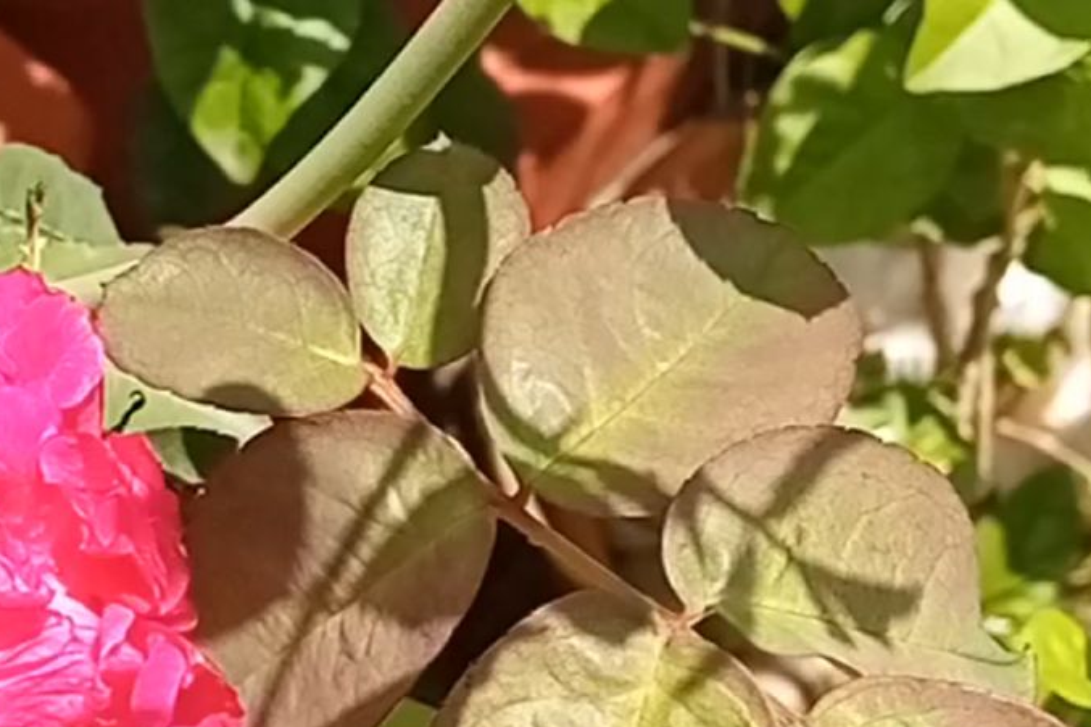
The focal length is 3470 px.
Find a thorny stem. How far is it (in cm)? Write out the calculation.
Location: (526, 516)
Edges: (368, 369), (669, 618)
Size in the image = √((669 - 368)² + (618 - 369)²) = 391 px
Real size ≈ 4.5 cm
Distance = focal length · real size / size in the image = 3470 · 4.5 / 391 = 39.9 cm
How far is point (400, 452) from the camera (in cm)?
38.8
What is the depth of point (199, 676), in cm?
37.9
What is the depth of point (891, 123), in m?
0.559
